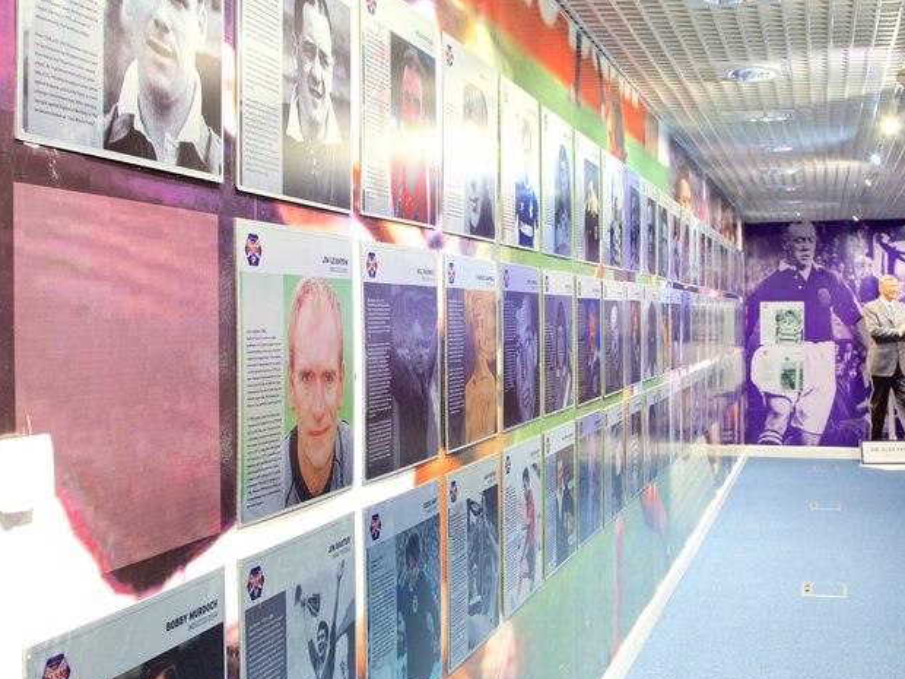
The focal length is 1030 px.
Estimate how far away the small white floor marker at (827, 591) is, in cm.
529.3
